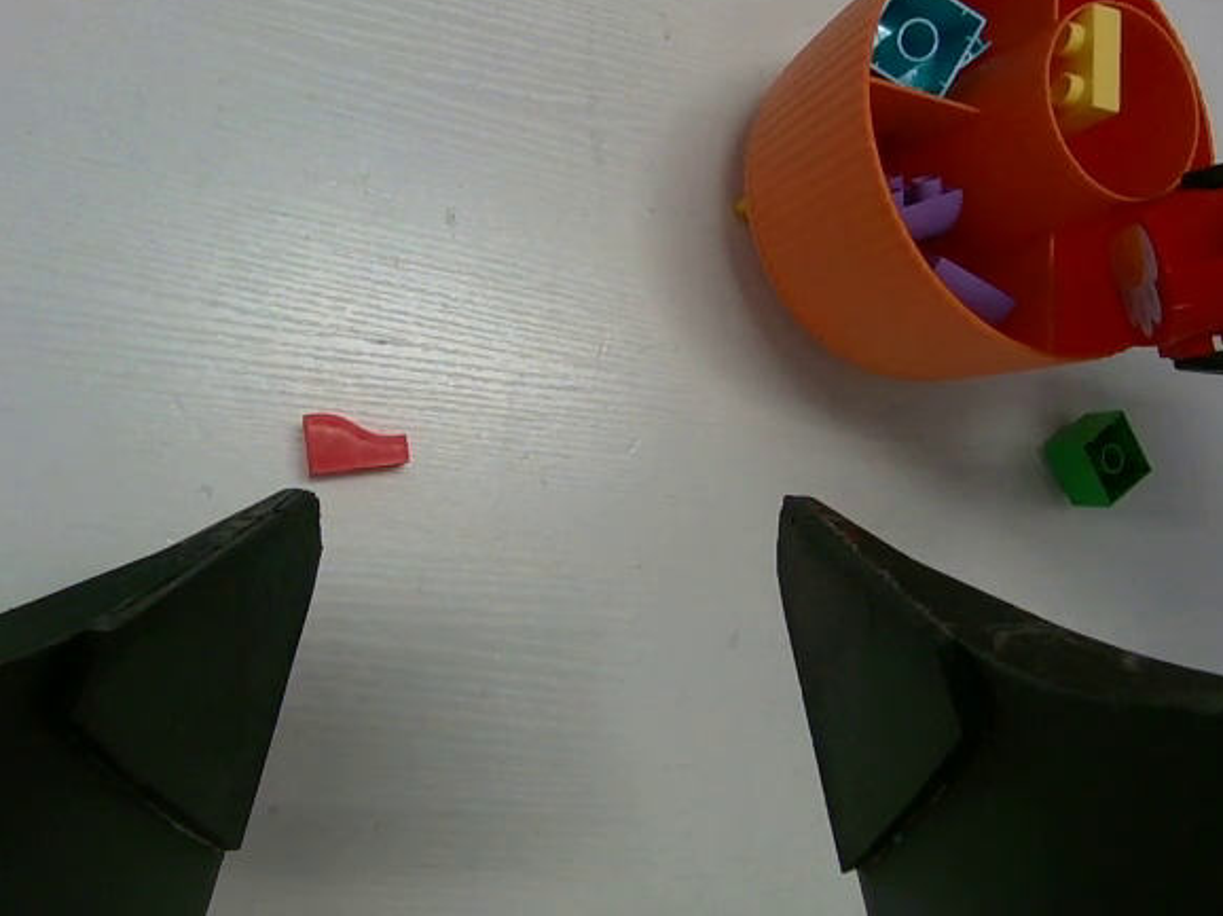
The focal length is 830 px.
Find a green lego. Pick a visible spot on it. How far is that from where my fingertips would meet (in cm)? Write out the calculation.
Where the fingertips would meet: at (544, 510), depth ≈ 14.9 cm
Green lego: at (1094, 455), depth ≈ 36.4 cm
Forward = object depth − fingertip depth = 36.4 − 14.9 = 21.5 cm
Right of the fingertips ≈ 23.6 cm
Down from the fingertips ≈ 0.1 cm
Distance = √(forward² + right² + down²) = √(21.5² + 23.6² + 0.1²) = 31.9 cm
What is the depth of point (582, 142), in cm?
31.7
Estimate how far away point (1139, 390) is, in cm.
40.1
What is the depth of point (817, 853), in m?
0.325
